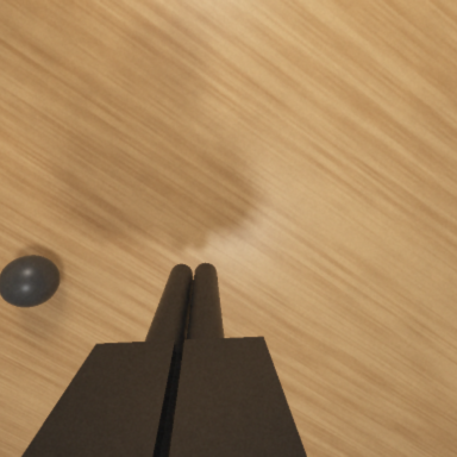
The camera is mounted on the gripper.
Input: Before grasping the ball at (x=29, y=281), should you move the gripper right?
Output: no
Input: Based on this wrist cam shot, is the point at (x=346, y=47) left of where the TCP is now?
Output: no
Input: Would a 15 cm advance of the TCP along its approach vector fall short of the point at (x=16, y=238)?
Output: no
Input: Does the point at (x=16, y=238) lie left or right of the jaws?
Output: left
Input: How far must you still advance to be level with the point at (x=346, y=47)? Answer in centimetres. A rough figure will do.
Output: ~5 cm
